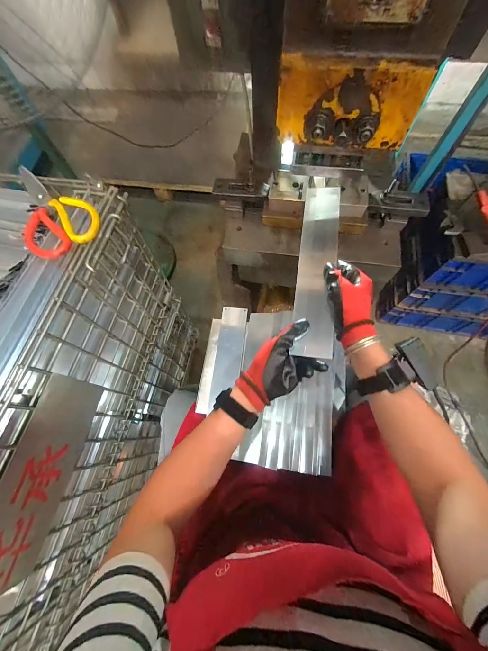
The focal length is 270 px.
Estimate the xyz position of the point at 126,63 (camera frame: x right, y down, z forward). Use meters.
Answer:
(-0.634, -1.412, 1.437)

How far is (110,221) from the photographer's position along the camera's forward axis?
0.445m

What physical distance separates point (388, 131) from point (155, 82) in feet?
5.744

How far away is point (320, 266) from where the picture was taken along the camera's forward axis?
442 millimetres

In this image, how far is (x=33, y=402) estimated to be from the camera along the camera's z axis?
38.1 centimetres

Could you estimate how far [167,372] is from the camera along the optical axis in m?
0.872

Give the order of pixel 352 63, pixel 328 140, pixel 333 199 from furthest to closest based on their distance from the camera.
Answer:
pixel 333 199
pixel 328 140
pixel 352 63

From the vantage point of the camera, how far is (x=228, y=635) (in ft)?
0.620

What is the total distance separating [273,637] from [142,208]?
1614 mm

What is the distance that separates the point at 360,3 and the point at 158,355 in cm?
74.5

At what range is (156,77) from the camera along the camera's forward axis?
1.481m

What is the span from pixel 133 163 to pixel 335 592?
5.257ft

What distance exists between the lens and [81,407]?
0.482 m

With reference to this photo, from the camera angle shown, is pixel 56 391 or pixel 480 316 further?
pixel 480 316

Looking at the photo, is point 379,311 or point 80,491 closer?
point 80,491

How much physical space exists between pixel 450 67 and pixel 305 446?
5.976ft

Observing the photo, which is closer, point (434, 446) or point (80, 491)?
point (434, 446)

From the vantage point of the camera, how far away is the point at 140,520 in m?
0.307

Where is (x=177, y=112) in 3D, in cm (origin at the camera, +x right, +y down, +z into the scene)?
(-41.5, -132.9, 166.4)

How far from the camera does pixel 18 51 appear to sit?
23.35 inches

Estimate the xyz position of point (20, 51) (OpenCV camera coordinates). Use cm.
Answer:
(-50.2, -61.5, 59.9)

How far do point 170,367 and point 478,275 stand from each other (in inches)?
39.69

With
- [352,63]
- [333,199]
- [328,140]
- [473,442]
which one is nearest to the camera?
[352,63]
